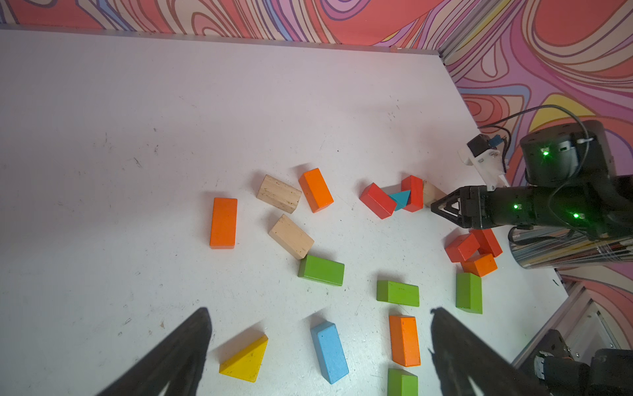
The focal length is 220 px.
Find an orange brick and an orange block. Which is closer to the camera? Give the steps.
Orange brick: pixel (313, 184), depth ≈ 35.6 cm
Orange block: pixel (225, 205), depth ≈ 29.3 cm
Depths: 29.3 < 35.6
Answer: orange block
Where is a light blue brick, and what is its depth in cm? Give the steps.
Position in the image: (326, 340)
Opposite edges: (317, 356), (342, 348)
Size in the image = √((342 − 317)² + (356 − 348)²) = 26 px
Actual size ≈ 3.4 cm
Distance from the camera = focal length × actual size ÷ size in the image = 220 × 3.4 ÷ 26 = 28.8 cm
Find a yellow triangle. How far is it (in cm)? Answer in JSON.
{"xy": [242, 366], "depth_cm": 24.7}
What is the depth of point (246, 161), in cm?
35.5
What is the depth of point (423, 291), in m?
0.39
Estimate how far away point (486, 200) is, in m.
0.36
